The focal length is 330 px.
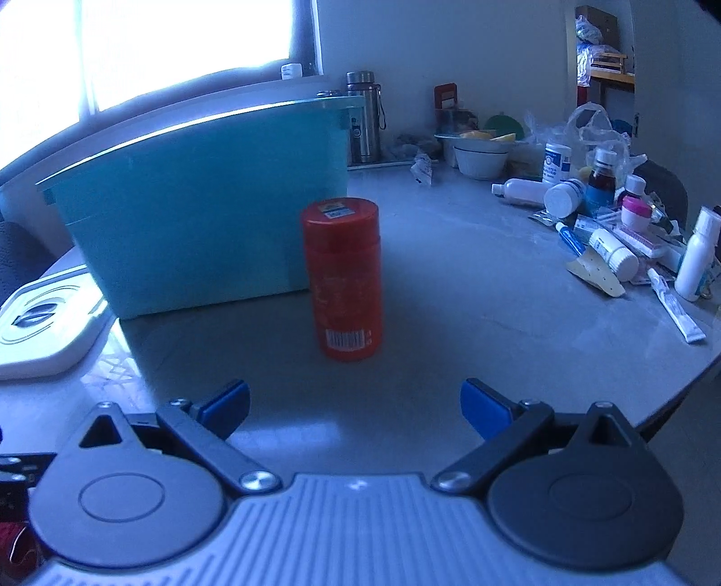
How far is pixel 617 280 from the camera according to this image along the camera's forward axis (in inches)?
10.93

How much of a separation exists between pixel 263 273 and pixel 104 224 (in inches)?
6.19

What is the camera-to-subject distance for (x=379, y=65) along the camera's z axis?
68.1cm

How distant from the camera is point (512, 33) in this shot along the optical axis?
0.66m

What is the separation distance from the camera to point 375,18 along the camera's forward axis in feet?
1.98

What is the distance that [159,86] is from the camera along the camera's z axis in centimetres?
72.2

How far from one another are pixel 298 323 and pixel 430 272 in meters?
0.14

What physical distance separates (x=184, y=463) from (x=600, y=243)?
0.43 meters

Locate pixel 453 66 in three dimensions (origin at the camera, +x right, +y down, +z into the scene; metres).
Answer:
(0.257, -0.619, 0.703)

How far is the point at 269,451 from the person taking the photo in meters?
0.18

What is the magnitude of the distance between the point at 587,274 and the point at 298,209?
1.005 feet

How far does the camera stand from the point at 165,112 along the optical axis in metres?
0.65

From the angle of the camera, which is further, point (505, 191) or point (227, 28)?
point (227, 28)

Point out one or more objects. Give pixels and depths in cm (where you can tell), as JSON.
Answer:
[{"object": "white bowl", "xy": [480, 157], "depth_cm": 56.9}, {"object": "big teal plastic bin", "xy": [193, 198], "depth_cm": 23.1}, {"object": "grey worktop", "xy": [450, 315], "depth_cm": 27.5}, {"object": "brown syrup bottle", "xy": [601, 182], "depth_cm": 36.3}, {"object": "tube", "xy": [673, 306]}, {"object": "steel flask", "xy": [365, 117]}]

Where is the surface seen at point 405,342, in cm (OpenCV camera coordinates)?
(3.7, 3.2, 25.2)

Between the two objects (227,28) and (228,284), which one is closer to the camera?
(228,284)

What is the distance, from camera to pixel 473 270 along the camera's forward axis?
331mm

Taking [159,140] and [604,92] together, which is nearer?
[159,140]
